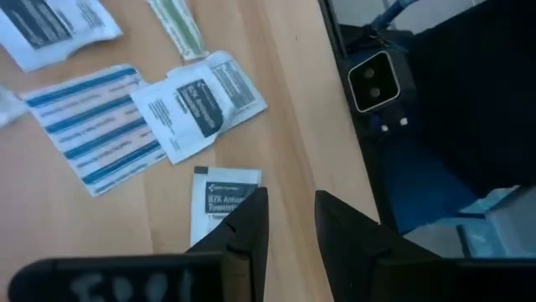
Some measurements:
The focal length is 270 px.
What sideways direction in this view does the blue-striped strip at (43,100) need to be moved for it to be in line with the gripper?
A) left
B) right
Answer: B)
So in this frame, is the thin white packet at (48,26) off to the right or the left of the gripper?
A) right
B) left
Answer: B)
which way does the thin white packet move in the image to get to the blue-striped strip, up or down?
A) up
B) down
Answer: B)
